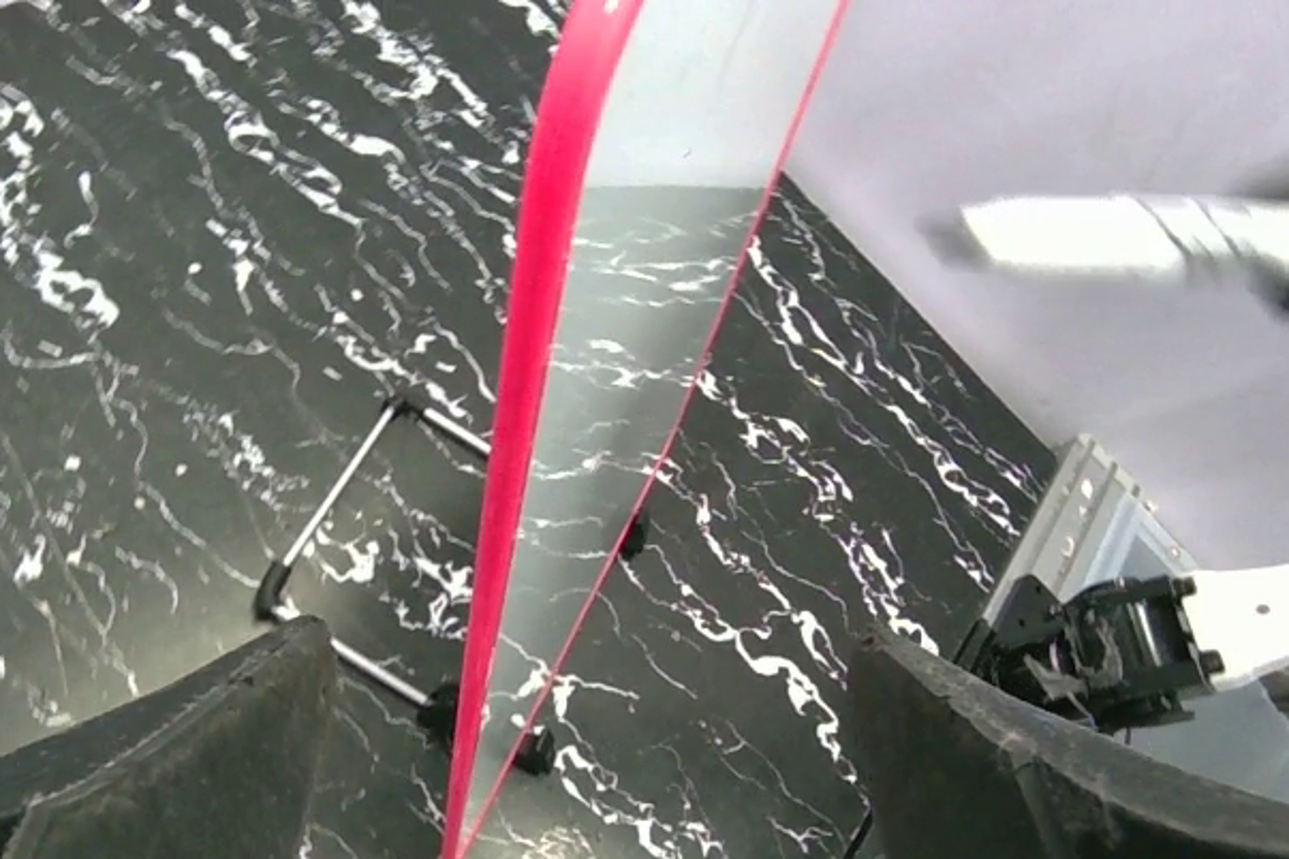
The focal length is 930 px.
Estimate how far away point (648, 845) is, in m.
0.497
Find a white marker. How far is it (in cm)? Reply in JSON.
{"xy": [1067, 236], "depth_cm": 13.3}
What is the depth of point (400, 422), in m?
0.533
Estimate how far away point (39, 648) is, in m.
0.408
